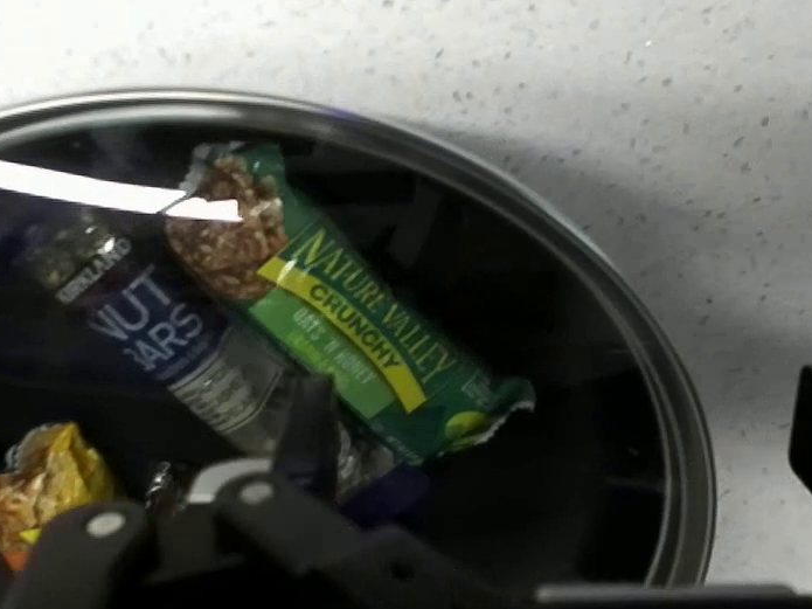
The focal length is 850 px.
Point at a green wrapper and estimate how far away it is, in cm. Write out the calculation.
Position in the image: (275, 261)
Edges: (191, 169), (480, 440)
Size in the image = sqrt((480 - 191)^2 + (440 - 169)^2) = 396 px
Real size ≈ 12.5 cm
Depth = focal length * real size / size in the image = 850 * 12.5 / 396 = 26.8 cm
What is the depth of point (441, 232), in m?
0.265
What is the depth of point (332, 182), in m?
0.257
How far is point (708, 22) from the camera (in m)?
0.250
